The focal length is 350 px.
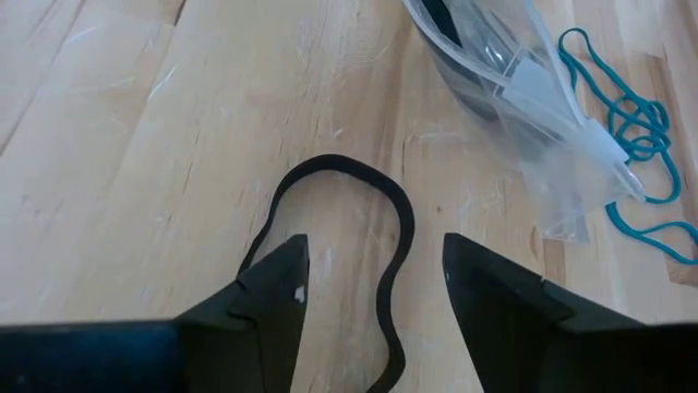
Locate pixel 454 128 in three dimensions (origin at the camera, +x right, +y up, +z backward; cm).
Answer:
(6.2, 3.9, -20.8)

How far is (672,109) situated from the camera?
0.866 feet

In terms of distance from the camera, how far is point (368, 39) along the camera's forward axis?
21.4 cm

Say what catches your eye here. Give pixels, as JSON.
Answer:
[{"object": "black band", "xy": [406, 223]}]

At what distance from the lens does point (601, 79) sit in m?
0.256

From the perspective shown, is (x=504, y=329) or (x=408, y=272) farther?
(x=408, y=272)

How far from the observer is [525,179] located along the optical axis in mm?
207

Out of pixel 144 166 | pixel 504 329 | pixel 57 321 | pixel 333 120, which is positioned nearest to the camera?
pixel 504 329

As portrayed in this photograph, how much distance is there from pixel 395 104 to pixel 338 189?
0.064 metres

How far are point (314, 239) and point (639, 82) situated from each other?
0.912 ft

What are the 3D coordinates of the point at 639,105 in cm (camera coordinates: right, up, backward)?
(20.8, 6.4, -25.0)

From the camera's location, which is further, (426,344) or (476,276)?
(426,344)

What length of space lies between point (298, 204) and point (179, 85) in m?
0.084

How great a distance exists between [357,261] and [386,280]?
0.017m

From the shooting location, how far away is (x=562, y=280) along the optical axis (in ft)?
0.628

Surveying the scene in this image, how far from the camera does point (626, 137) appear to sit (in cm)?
24.1

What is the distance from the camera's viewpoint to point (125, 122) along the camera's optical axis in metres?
0.162

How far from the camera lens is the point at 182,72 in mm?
177
